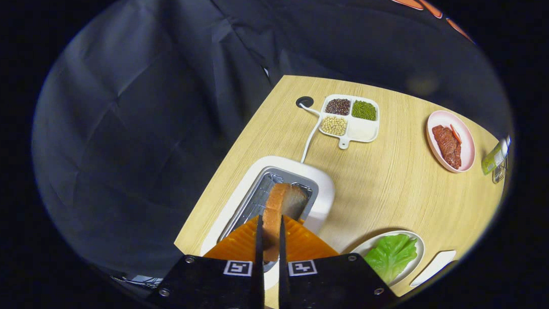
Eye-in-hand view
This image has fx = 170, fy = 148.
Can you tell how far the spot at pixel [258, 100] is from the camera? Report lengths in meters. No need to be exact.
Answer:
0.92 m
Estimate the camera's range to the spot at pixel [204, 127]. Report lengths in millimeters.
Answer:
759 mm
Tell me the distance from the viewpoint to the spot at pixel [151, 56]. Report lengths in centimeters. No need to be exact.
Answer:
39 cm
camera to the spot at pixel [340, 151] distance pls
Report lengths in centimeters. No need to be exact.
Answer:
38 cm
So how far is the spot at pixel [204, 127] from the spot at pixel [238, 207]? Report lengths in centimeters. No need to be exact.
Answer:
67 cm
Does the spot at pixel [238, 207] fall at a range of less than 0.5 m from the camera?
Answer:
yes
